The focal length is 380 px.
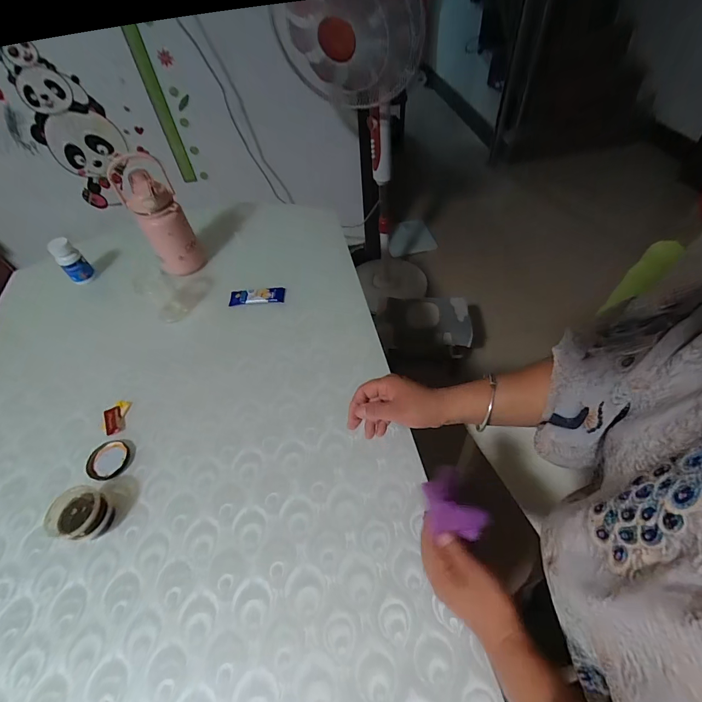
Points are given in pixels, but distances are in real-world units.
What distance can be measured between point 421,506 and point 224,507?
288 millimetres

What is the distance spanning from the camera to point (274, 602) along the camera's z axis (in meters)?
0.483

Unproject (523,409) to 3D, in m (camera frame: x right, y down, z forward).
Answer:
(0.193, 0.066, 0.424)

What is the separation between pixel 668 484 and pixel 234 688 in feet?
1.618

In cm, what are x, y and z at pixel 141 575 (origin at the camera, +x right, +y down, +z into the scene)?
(-28.5, 30.5, 51.3)

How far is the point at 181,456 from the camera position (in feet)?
2.042

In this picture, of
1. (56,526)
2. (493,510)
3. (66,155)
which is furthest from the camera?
(66,155)

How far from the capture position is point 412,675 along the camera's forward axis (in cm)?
42.9

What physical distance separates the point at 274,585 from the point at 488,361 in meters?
1.421

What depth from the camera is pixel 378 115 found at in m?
1.388

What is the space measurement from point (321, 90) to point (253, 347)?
40.13 inches

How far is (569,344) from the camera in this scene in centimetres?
39.2

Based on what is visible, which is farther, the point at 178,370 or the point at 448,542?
the point at 178,370

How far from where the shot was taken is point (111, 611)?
0.490 metres

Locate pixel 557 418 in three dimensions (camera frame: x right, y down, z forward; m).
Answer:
(0.195, 0.064, 0.358)

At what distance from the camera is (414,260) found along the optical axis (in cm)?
196.8

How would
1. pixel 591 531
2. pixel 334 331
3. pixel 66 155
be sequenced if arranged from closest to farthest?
pixel 591 531 → pixel 334 331 → pixel 66 155

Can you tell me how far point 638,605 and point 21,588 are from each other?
0.700 metres

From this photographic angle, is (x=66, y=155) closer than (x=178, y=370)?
No

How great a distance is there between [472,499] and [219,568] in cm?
88.5

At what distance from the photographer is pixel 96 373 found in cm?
75.1

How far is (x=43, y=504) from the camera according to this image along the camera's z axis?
584 mm

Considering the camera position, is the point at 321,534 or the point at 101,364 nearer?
the point at 321,534
